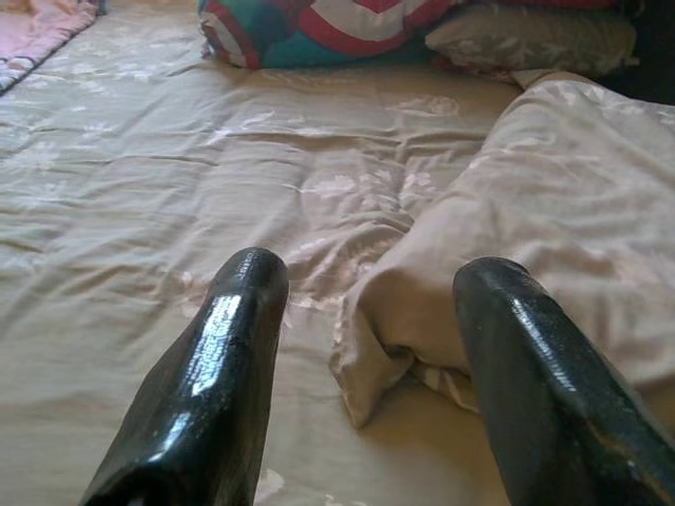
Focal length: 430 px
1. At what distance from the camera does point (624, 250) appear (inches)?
approximately 12.7 inches
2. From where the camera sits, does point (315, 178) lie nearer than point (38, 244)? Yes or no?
no
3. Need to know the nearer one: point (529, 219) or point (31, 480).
point (31, 480)
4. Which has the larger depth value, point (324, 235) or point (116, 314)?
point (324, 235)
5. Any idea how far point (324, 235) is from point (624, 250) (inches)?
approximately 11.4 inches
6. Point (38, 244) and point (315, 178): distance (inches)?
approximately 13.1 inches
